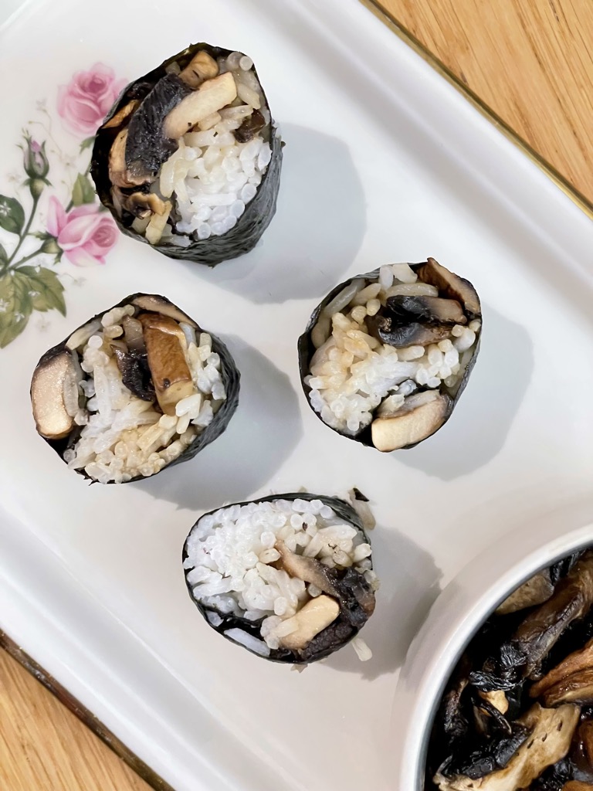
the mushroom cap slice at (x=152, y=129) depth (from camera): 0.189 m
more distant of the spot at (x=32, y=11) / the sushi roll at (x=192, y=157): the spot at (x=32, y=11)
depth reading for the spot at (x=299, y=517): 0.198 m
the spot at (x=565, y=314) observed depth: 0.217 m
